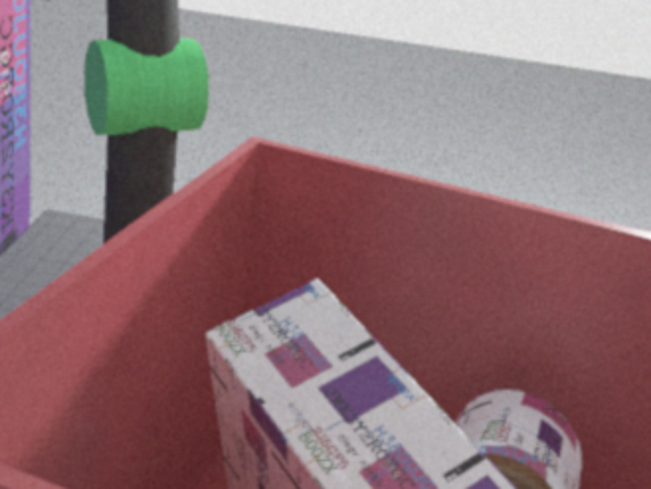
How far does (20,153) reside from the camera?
2.823 feet

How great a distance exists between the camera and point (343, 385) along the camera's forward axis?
37.2cm

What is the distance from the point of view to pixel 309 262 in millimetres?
539

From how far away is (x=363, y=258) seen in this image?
1.726 ft

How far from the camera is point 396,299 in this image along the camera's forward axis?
530 mm

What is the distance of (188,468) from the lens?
553 mm

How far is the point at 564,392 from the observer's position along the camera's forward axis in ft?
1.70
